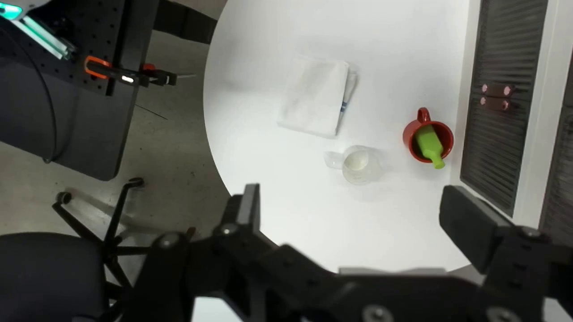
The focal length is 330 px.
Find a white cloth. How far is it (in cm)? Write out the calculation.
Position in the image: (309, 114)
Opposite edges: (305, 132), (323, 59)
Size in pixels = √((323 − 305)² + (132 − 59)²) = 75 px
Real size ≈ 18.0 cm
Distance from the camera = focal length × real size ÷ size in pixels = 330 × 18.0 ÷ 75 = 79.2 cm
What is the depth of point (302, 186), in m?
0.876
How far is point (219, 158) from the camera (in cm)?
88.9
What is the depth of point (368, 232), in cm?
88.8
